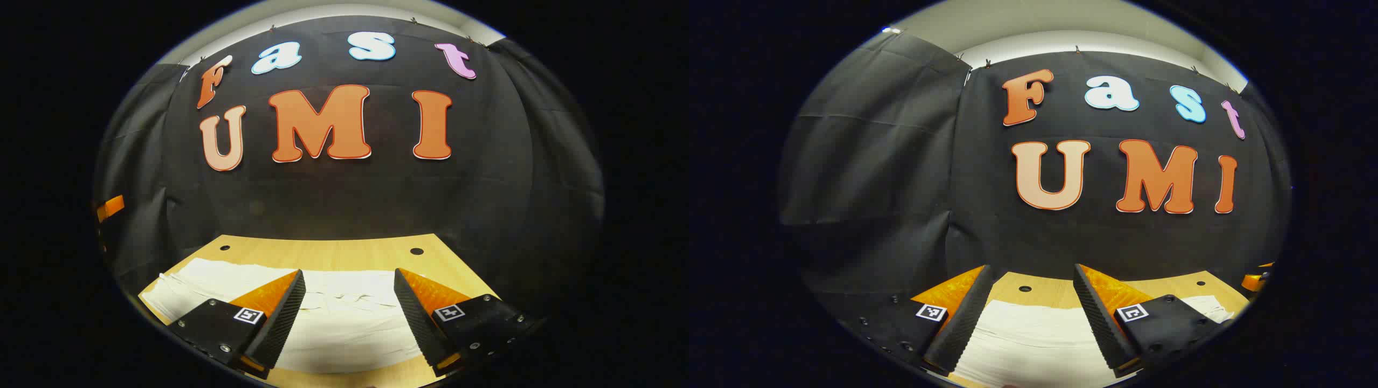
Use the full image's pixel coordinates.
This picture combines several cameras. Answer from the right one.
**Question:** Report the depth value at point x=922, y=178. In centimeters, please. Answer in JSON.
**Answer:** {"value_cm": 65.5}

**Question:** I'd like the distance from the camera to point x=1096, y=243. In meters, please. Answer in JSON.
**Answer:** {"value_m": 0.725}

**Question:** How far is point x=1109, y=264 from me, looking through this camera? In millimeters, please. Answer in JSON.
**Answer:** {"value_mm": 708}

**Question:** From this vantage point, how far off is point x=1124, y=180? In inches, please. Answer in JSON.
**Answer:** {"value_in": 26.3}

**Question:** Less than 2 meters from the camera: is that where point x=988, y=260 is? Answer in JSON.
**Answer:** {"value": true}

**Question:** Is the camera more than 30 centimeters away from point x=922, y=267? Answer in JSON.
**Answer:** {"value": true}

